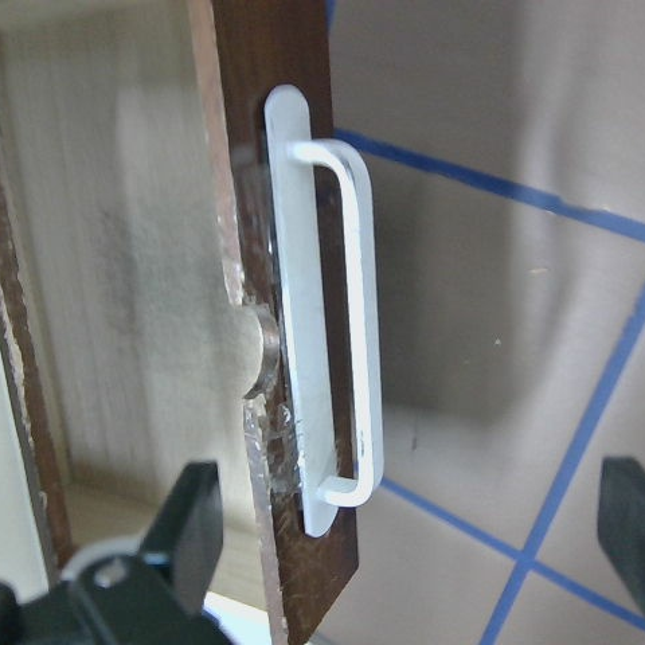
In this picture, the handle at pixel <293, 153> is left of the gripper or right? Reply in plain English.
From the hand's current position, the handle at pixel <293, 153> is to the left.
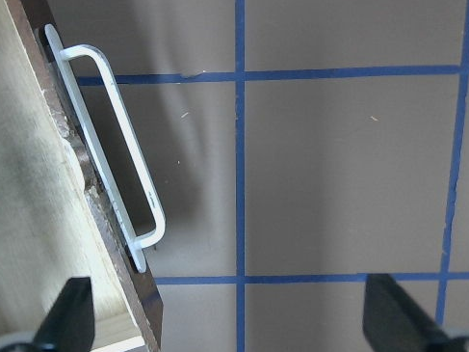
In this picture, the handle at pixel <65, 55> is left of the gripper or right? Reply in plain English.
From the hand's current position, the handle at pixel <65, 55> is to the left.
